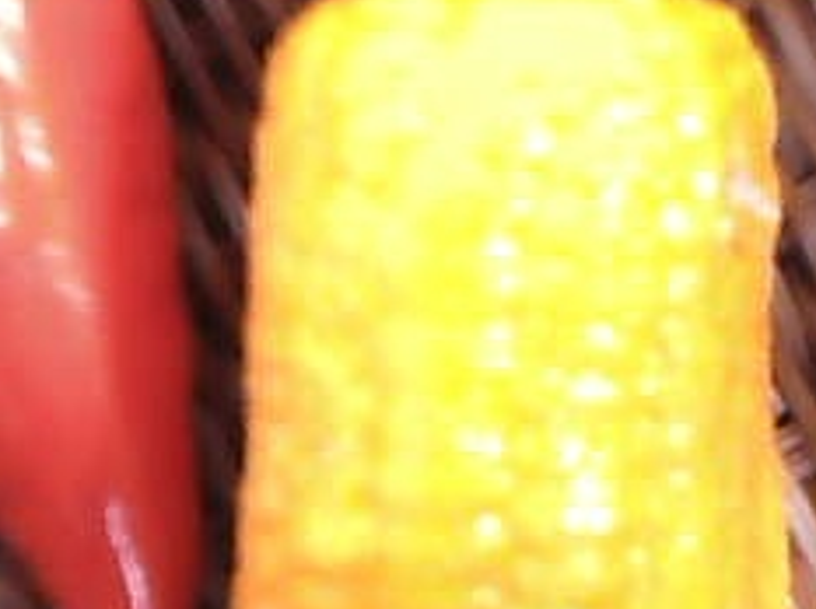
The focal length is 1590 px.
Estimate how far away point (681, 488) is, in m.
0.120
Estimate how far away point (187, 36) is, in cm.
16.7
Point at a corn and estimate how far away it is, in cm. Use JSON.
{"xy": [509, 533], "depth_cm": 11.7}
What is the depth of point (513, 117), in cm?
11.7
